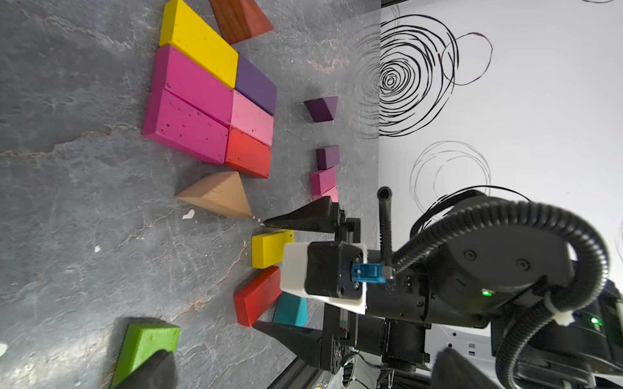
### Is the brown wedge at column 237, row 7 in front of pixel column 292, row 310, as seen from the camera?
yes

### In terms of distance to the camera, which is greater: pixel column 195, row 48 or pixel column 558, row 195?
pixel column 558, row 195

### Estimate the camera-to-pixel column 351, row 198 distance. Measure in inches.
22.3 in

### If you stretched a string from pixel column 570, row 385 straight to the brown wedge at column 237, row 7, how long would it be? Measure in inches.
14.4 in

